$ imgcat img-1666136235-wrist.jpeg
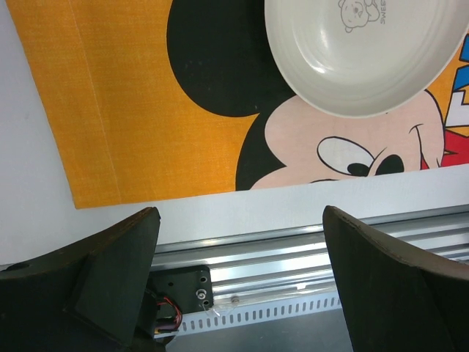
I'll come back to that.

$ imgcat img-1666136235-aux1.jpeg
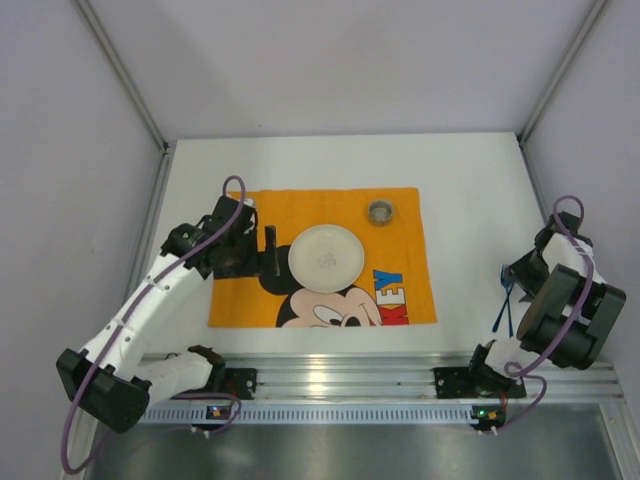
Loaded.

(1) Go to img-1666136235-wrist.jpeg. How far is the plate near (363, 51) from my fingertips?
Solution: About 22.8 cm
